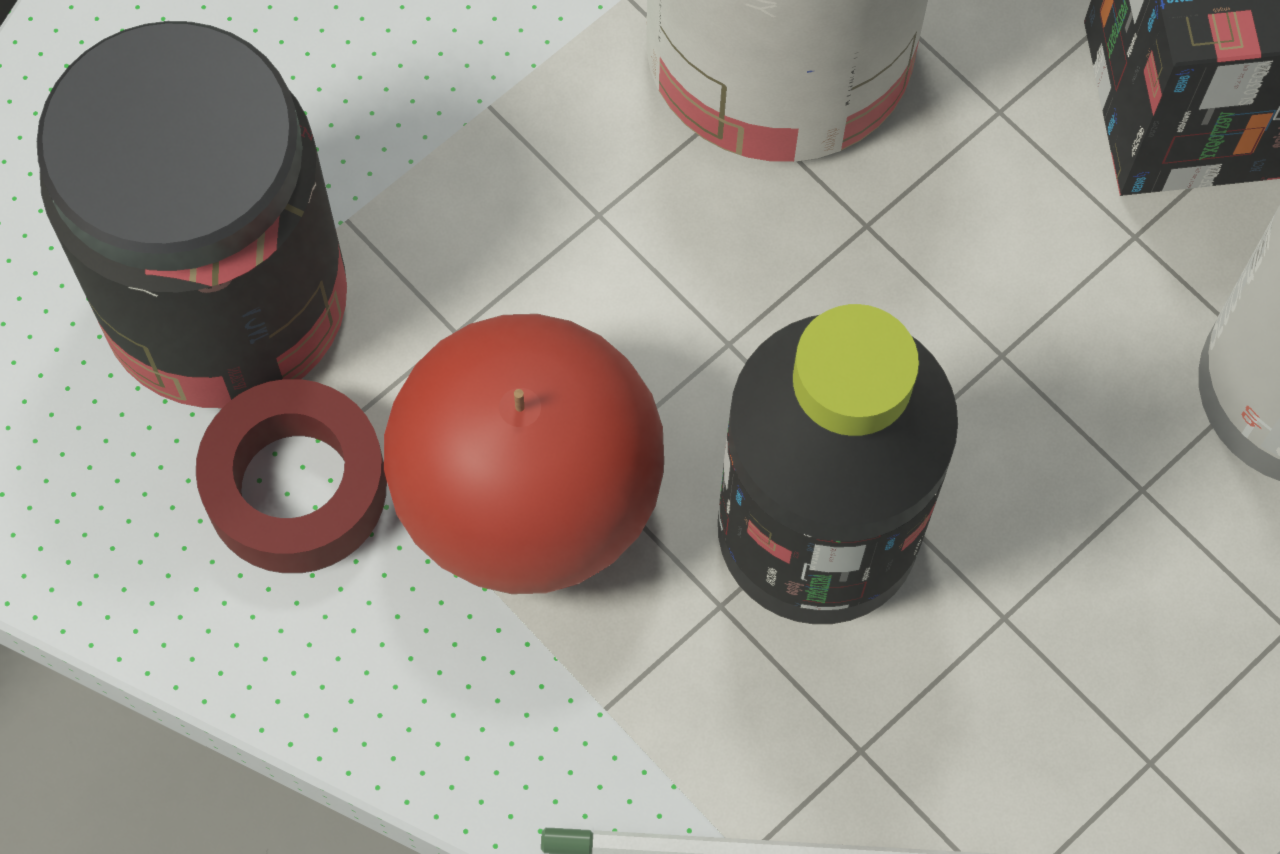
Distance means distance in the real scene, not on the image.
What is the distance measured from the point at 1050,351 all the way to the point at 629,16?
0.170 meters

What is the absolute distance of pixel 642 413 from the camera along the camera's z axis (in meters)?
0.706

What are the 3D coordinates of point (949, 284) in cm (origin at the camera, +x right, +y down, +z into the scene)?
(9.4, -4.3, 78.2)

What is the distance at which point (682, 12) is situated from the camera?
2.413ft

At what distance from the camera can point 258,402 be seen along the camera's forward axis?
0.747m

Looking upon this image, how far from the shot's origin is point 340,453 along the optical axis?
758 mm

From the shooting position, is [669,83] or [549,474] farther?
[669,83]

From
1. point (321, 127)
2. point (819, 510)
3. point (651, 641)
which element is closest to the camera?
point (819, 510)

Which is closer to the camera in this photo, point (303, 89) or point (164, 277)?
point (164, 277)

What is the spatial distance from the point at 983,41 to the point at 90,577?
0.320 metres

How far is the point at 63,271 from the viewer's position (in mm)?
782

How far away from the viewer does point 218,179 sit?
67.0 centimetres

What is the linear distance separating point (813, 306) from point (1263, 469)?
0.463ft

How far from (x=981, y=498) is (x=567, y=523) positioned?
0.450 ft

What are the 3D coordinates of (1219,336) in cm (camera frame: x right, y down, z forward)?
(16.7, -2.6, 74.5)

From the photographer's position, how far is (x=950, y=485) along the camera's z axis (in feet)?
2.492

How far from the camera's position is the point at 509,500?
68.7 cm
